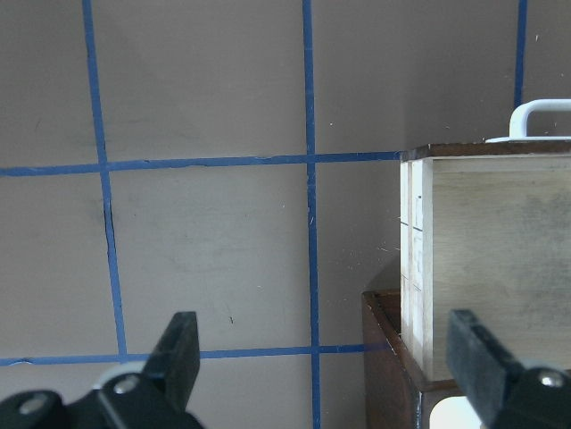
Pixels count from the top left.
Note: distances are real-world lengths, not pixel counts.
I'd like to know the distance between pixel (520,34) and pixel (5,207). Tell me briefly. Answer: 61.9 centimetres
Depth comparison between pixel (113,132) and pixel (385,394): which is farther? Tell me briefly. Answer: Looks like pixel (113,132).
What's the distance from my viewpoint to pixel (64,21)? Tell me briefly. Answer: Approximately 45.1 centimetres.
Guess how far pixel (212,83) is from the lens. Tell me briefly. Answer: Close to 46.5 centimetres.
What's the length of the vector from pixel (212,83) to pixel (145,335)? Tell me briefly. Answer: I get 31.1 centimetres.
How far away does pixel (145,335) sit from the point where this was shot? Tell me briefly. Answer: Estimated at 51.0 centimetres.
How far into the scene is pixel (5,207), counting from the camera? Tell me briefly. Answer: Estimated at 48.1 centimetres.
Now find how far pixel (64,21) is from pixel (385,394). Tell me briefly. Answer: 51.5 centimetres or so.
